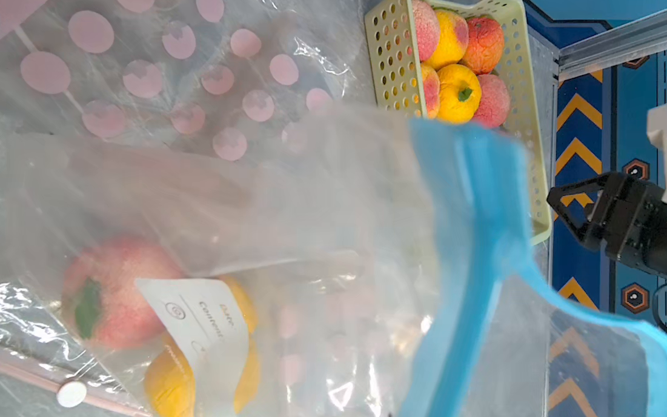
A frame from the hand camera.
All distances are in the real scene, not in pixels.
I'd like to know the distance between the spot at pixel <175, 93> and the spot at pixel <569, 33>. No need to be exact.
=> Around 27 in
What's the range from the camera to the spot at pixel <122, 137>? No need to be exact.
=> Around 13 in
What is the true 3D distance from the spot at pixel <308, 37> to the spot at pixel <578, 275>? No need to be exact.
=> Around 24 in
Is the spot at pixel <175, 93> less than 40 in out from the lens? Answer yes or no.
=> Yes
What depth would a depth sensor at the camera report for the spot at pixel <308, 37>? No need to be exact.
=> Around 17 in
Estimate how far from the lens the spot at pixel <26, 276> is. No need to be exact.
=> Around 12 in
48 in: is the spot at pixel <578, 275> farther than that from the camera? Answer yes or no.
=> No
